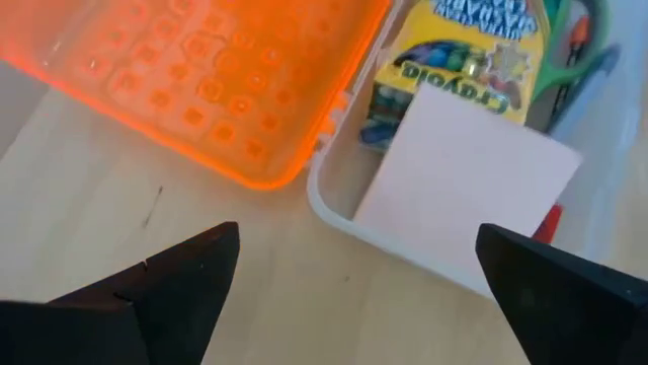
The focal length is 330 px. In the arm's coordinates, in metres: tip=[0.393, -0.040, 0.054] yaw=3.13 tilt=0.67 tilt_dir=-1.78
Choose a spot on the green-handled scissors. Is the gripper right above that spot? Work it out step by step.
Green-handled scissors: at (567, 56)
Where the gripper would land: (330, 258)
Offset right in the picture ≈ 0.145 m
Offset up in the picture ≈ 0.121 m
Picture right, in the arm's axes = (cos(yaw), sin(yaw)) = (cos(3.13), sin(3.13)) = (-1.000, 0.012)
Picture up, in the arm's axes = (-sin(yaw), cos(yaw)) = (-0.012, -1.000)
Move = offset right · picture right + offset up · picture up = 0.145 · (-1.000, 0.012) + 0.121 · (-0.012, -1.000) = (-0.146, -0.119) m
Goal = tip + move = (0.393, -0.040) + (-0.146, -0.119) = (0.247, -0.159) m
Distance to move = √((-0.146)² + (-0.119)²) = 0.188 m
Lined up (within 0.02 m)? 0.188 ≥ 0.02, so no
